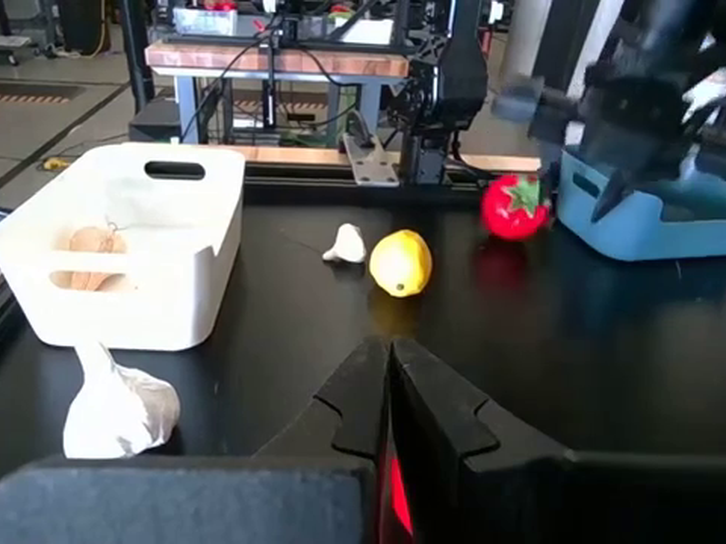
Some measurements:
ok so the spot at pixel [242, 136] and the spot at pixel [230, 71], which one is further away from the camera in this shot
The spot at pixel [242, 136].

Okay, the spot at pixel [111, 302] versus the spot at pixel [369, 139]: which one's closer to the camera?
The spot at pixel [111, 302].

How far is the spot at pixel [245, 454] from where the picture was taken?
Approx. 27.6cm.

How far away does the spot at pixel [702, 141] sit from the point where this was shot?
Approx. 35.5cm.

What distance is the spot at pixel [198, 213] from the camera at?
Approx. 47.3cm.

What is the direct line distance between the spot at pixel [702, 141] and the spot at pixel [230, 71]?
Approx. 139.6cm.

